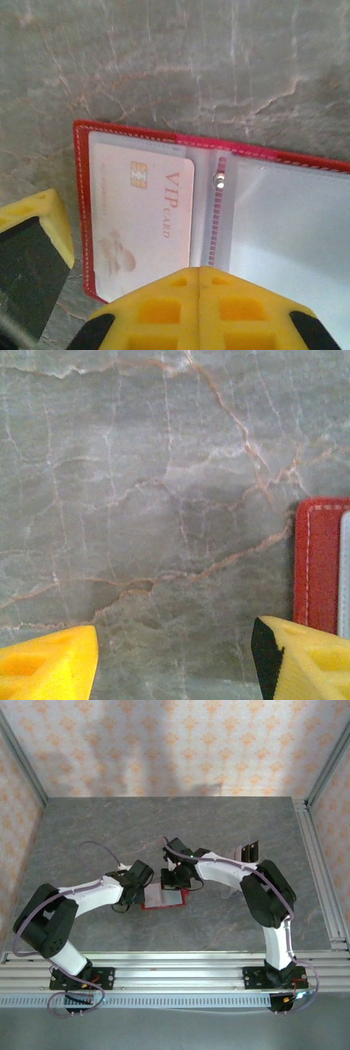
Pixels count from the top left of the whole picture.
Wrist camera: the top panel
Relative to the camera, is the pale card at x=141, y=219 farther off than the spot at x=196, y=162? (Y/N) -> Y.
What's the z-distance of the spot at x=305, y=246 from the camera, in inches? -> 4.1 in.
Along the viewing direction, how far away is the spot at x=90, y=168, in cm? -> 15.1 cm.
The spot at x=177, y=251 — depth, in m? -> 0.134 m.
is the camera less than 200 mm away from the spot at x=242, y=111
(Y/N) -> Y.
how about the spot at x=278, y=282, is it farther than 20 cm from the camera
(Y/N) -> N.
